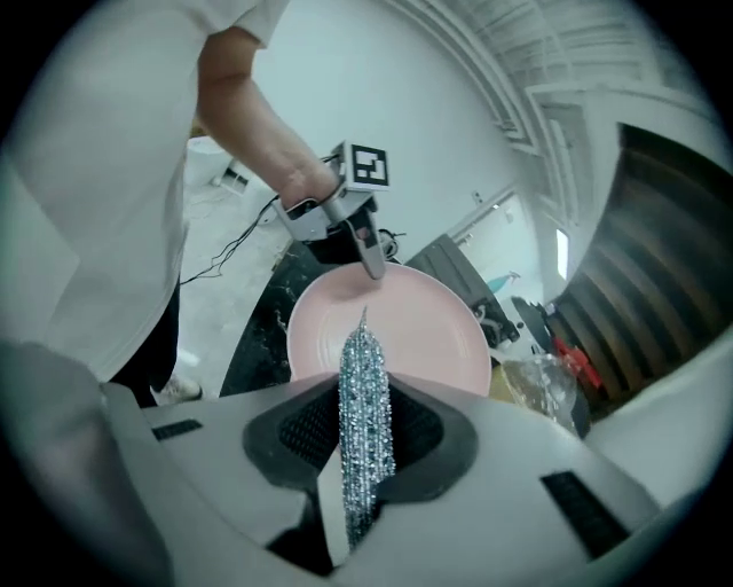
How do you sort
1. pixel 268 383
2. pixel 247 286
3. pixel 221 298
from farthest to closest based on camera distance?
pixel 247 286 > pixel 221 298 > pixel 268 383

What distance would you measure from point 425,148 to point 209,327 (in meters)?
2.511

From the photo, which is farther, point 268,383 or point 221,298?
point 221,298

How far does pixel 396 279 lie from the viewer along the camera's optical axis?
0.941 feet

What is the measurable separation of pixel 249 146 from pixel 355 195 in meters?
0.145

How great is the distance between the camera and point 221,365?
77.8 cm

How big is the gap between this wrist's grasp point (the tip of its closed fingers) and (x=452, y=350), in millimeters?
169

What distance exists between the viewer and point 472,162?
1.593 m

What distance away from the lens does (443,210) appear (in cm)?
203.4

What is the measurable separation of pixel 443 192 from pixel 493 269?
5.608 ft

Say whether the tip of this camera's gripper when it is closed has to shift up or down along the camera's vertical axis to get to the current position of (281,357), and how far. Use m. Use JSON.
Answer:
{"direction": "down", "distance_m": 0.054}

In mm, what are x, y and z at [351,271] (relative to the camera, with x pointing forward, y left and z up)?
(263, 24, 29)

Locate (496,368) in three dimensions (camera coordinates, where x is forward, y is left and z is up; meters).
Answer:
(0.362, -0.334, -0.203)

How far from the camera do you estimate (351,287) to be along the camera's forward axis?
0.269m

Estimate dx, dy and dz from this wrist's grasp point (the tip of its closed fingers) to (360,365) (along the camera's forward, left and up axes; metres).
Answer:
(-0.020, -0.003, 0.013)

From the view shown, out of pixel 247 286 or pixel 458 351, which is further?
pixel 247 286

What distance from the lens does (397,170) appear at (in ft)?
5.675

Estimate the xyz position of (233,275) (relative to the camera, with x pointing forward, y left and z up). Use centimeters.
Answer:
(111.4, 100.9, 10.6)

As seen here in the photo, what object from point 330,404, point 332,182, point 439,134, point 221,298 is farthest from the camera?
point 439,134

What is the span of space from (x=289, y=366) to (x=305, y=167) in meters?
0.282

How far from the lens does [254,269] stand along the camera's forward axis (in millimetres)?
1277

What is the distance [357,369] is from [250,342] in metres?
0.224

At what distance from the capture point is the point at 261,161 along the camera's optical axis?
158 millimetres

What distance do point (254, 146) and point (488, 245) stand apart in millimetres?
3021

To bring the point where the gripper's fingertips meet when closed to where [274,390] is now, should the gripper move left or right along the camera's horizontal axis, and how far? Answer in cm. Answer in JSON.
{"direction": "left", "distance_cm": 3.8}

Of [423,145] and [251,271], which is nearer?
[251,271]

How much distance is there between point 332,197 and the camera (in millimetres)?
179
